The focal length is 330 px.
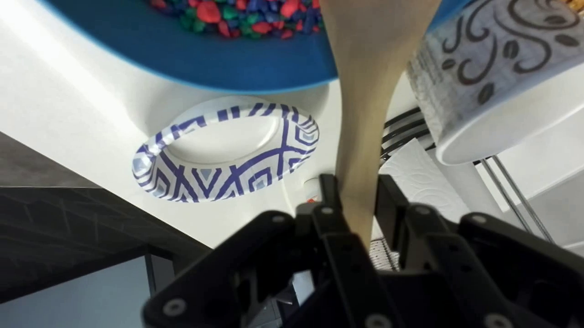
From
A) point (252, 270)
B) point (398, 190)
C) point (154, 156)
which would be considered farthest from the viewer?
point (154, 156)

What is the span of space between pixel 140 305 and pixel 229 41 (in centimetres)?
320.0

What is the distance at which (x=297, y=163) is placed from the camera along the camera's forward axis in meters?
0.32

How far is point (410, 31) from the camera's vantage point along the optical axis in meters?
0.14

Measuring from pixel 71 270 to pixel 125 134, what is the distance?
350.7 centimetres

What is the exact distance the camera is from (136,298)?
2848mm

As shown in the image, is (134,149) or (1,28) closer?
(1,28)

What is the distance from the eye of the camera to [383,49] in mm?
145

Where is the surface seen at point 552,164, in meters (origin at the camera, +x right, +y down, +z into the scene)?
(0.424, -0.001, 0.552)

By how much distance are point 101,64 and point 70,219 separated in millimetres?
2476

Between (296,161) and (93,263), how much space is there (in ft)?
11.11

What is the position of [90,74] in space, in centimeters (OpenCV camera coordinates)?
(-12.0, -5.4, 19.8)

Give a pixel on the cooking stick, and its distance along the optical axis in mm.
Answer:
(365, 100), 153 mm

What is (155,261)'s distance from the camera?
3.13m

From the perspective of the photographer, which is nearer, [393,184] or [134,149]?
[393,184]

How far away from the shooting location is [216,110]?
208 millimetres

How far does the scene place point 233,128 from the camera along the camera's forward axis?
0.29 meters

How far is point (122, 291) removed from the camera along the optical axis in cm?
289.1
